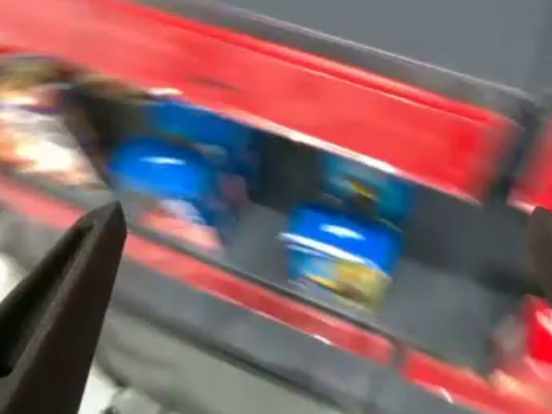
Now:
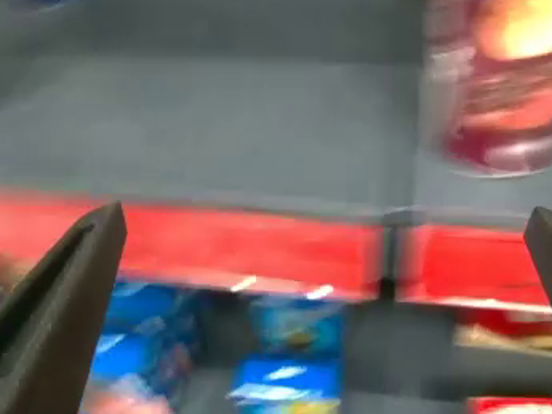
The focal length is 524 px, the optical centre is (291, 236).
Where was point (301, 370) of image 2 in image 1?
[358, 234]
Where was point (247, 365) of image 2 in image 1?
[304, 214]
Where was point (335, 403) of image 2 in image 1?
[384, 275]
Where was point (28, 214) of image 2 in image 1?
[86, 10]
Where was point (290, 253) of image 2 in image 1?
[390, 124]
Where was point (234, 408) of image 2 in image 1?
[283, 249]
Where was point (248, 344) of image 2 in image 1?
[310, 190]
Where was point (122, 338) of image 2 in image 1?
[180, 163]
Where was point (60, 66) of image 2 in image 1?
out of view
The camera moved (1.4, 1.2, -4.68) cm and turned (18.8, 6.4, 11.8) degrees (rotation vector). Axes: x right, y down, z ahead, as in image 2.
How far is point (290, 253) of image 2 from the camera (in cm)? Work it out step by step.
Same point in image 1: (390, 124)
Lens distortion: small
Without the rotation = (390, 124) rotated by (-18.8, -6.4, -11.8) degrees = (322, 286)
Parallax in y = 286 - 253 = 33 px
Pixels from centre = 286 - 236 = 50 px
Depth = (focal length × move down - pixels from centre × move ahead) / parallax = (524 × 1.2 - 50 × (-4.68)) / 33 = (628.8 - (-234)) / 33 = 862.8 / 33 = 26.1 cm
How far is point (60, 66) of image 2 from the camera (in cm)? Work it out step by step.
Same point in image 1: out of view, so can't triangulate
Depth ≈ 38.2 cm
